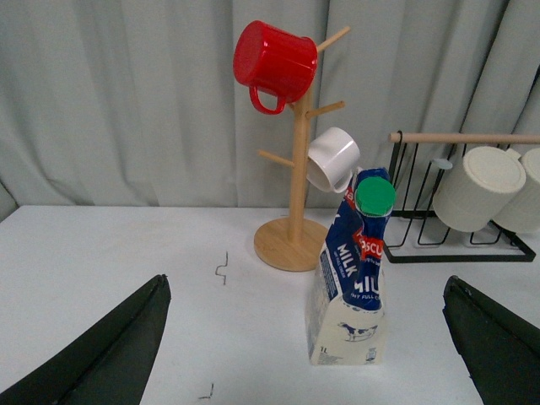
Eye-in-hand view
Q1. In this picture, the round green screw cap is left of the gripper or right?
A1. Right

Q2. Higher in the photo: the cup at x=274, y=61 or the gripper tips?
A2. The cup at x=274, y=61

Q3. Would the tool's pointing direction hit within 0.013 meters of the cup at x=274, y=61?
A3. No

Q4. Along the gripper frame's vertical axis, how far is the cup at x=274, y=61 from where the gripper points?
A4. Up: 0.027 meters

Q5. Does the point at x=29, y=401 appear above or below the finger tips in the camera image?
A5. Below

